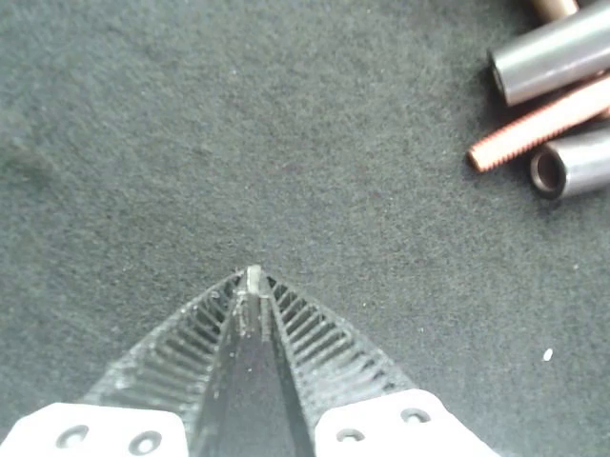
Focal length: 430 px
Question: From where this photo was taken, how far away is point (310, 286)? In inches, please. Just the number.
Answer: 6.3

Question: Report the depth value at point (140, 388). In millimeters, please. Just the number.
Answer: 84

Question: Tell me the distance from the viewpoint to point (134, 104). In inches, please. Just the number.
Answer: 6.0

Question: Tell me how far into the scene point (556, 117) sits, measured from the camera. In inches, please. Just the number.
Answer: 6.2

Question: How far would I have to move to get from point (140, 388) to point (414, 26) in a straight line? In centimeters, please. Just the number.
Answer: 14.8

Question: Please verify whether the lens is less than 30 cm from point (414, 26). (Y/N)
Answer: Y

